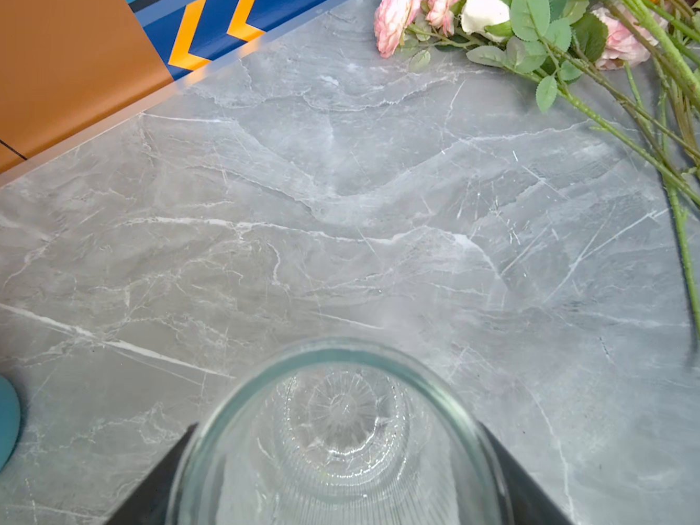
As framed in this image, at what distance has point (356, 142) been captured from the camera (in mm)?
374

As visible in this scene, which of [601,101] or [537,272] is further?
[601,101]

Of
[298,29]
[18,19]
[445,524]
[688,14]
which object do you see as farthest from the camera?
[298,29]

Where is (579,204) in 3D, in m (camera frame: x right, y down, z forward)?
(0.216, -0.052, 0.338)

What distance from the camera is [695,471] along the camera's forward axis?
26.9cm

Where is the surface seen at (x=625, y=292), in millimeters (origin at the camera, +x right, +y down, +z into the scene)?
(233, 22, 310)

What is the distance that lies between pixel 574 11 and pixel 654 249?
0.24 meters

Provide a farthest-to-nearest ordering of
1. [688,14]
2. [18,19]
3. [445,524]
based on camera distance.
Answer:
[688,14] → [18,19] → [445,524]

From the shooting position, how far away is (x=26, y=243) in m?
0.36

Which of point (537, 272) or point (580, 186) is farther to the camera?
point (580, 186)

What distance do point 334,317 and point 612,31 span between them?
38.9 centimetres

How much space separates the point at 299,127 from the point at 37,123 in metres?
0.31

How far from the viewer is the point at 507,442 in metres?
0.28

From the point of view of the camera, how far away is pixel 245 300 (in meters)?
0.33

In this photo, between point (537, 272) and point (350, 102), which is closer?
point (537, 272)

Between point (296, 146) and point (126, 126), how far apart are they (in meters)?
0.21

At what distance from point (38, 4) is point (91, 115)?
12.4cm

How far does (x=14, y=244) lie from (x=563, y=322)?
0.54m

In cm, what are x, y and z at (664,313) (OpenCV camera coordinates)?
(25.8, 3.8, 30.3)

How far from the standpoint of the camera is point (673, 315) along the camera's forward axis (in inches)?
11.91

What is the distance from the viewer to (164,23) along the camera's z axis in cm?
38.8

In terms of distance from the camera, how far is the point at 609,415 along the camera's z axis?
282 millimetres

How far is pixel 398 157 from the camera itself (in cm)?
36.5
